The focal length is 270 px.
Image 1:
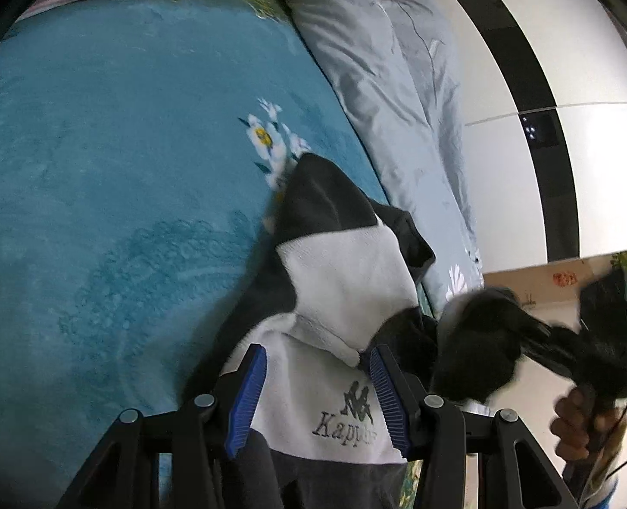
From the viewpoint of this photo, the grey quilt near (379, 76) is 0.420 m away.
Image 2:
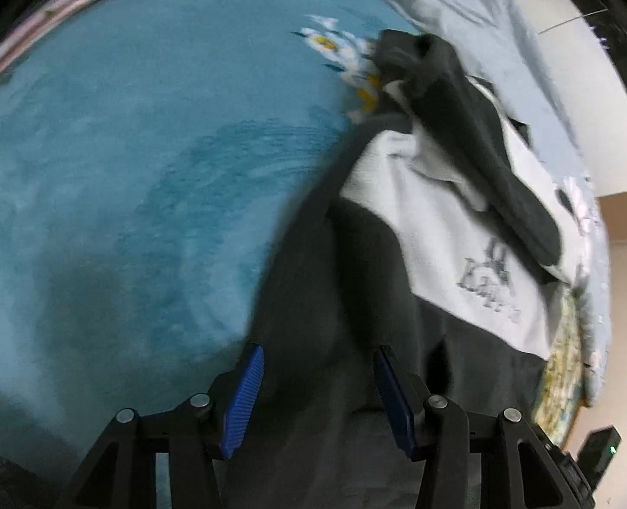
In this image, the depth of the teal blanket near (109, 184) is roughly 0.118 m.
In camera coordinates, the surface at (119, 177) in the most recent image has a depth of 0.121 m.
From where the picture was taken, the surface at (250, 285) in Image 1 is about 0.224 m away.
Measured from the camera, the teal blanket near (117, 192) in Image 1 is 0.150 m away.
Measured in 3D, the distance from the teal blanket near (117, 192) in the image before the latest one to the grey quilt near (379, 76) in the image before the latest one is 0.484 m.
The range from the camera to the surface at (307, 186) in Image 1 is 0.255 m.
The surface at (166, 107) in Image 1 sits 0.187 m from the camera.
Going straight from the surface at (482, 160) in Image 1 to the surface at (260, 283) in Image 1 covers 1.626 m.
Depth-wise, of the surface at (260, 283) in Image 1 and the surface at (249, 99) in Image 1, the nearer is the surface at (260, 283) in Image 1.
